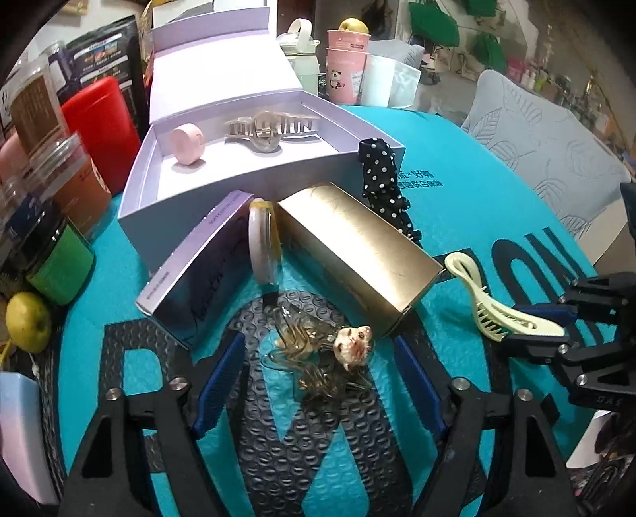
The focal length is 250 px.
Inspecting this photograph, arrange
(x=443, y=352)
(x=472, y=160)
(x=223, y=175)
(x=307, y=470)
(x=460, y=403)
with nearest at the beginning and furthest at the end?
1. (x=460, y=403)
2. (x=307, y=470)
3. (x=443, y=352)
4. (x=223, y=175)
5. (x=472, y=160)

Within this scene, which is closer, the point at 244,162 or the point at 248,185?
the point at 248,185

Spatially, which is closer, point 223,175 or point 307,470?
point 307,470

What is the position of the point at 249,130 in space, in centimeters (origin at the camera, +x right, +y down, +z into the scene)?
(-8.2, -16.8, 25.4)

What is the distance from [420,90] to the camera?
157.7 centimetres

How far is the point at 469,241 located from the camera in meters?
0.195

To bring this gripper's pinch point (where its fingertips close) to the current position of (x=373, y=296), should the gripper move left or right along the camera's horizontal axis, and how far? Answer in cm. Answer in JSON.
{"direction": "right", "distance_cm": 2.8}

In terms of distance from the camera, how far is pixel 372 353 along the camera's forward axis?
0.134 m

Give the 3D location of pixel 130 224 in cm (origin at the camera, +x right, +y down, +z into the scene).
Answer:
(-11.8, -2.9, 12.0)

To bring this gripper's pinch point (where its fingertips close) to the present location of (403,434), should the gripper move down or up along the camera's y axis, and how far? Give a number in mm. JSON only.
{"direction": "down", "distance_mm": 55}

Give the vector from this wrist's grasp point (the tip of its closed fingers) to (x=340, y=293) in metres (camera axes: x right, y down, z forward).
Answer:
(0.015, -0.021, 0.013)

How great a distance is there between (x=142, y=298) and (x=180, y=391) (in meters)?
0.051

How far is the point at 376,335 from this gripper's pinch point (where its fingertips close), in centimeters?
3.6

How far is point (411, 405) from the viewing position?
0.115m

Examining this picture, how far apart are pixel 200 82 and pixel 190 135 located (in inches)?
5.17

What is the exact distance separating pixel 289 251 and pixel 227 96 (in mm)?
259

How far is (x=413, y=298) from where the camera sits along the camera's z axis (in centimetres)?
11.4

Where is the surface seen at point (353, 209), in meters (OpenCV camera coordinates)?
(0.024, -0.038, 0.150)

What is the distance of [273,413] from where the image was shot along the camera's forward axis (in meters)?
0.111

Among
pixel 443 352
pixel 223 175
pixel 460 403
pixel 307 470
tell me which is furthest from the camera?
pixel 223 175

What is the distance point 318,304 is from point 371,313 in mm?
37

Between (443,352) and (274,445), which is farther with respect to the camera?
(443,352)

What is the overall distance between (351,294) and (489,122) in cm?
59.3

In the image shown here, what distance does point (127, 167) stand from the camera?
22.1 cm

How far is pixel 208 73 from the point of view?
0.827 feet

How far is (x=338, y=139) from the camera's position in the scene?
264 millimetres

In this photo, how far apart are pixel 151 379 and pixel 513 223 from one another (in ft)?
1.240
